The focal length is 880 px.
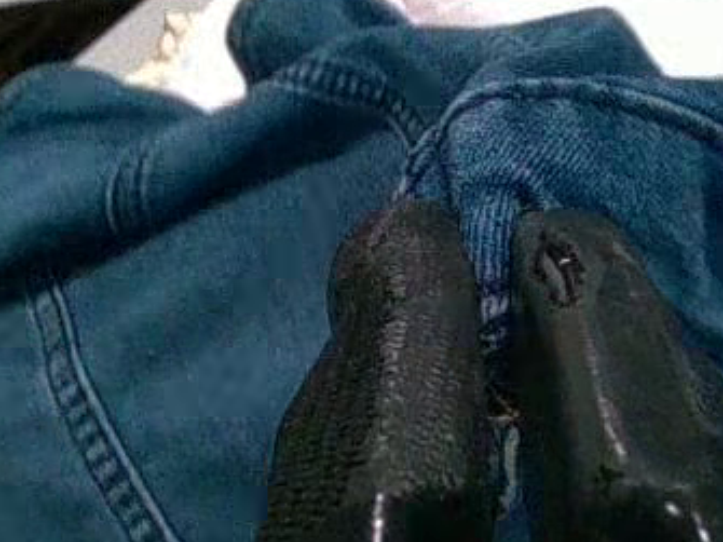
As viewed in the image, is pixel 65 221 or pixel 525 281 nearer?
pixel 525 281

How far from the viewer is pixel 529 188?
106mm

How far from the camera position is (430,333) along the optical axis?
71mm

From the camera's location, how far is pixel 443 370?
68mm

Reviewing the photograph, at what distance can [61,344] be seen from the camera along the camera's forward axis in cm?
21.1

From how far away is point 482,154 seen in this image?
4.19 inches

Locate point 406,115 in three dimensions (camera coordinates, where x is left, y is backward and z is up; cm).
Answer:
(-1.0, -19.1, 3.4)

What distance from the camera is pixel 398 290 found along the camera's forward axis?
0.244 ft

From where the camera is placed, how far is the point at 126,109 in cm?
27.6

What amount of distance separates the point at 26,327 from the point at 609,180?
157 millimetres

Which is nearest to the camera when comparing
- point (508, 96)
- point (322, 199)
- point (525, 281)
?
point (525, 281)

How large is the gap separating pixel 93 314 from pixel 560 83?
13.4 cm

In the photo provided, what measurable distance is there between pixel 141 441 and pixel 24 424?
0.031m

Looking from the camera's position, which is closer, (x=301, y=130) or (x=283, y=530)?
(x=283, y=530)

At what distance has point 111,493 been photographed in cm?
19.4

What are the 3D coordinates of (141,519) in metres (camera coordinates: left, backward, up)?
(0.045, -0.190, -0.051)

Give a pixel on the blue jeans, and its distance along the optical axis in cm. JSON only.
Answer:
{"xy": [147, 370], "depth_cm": 19.7}
